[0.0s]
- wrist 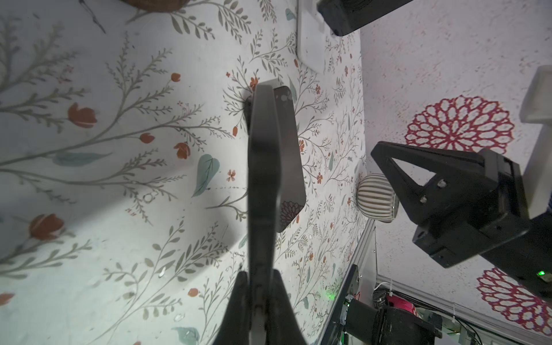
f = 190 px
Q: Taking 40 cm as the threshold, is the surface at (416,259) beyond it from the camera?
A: yes
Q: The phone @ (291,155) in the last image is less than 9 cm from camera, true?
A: no
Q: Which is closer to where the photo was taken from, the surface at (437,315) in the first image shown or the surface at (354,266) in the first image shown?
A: the surface at (354,266) in the first image shown
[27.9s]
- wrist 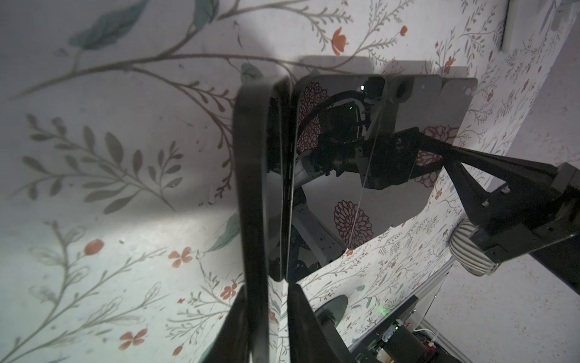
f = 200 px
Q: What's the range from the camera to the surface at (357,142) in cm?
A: 13.7 cm
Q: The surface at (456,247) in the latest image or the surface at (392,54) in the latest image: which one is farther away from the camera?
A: the surface at (456,247) in the latest image
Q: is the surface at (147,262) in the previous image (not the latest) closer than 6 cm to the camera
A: no
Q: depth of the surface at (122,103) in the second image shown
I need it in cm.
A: 7.5 cm
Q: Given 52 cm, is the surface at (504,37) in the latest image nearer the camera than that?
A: yes
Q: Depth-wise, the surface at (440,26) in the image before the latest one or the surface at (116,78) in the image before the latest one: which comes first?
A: the surface at (116,78) in the image before the latest one
